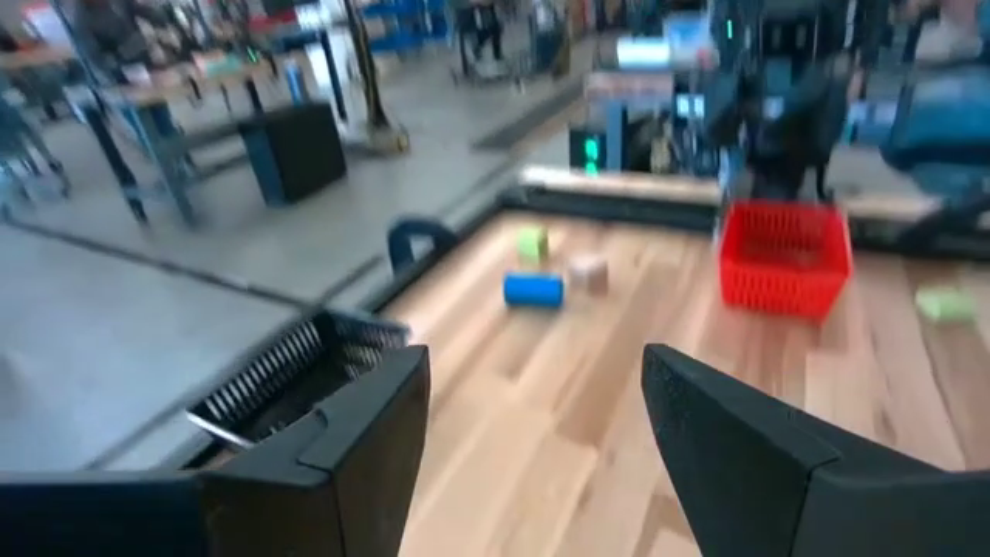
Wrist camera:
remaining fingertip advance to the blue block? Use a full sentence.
Projected onto the approach axis, the distance from the fingertips to the blue block comes to 40.7 cm.
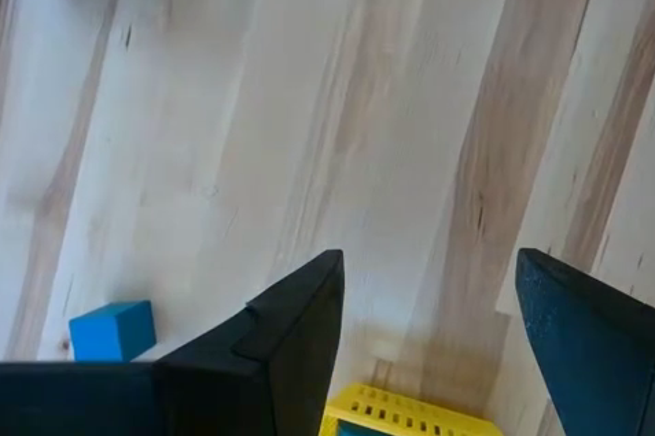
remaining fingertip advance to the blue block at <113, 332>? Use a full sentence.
Projected onto the approach axis, the distance from the fingertips to the blue block at <113, 332> comes to 10.9 cm.
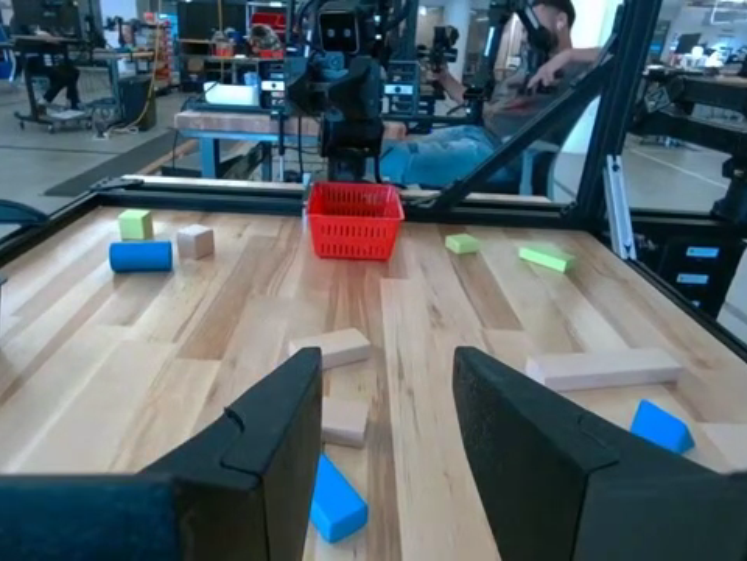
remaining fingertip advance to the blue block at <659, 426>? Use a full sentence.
Projected onto the approach axis, the distance from the fingertips to the blue block at <659, 426> comes to 18.5 cm.
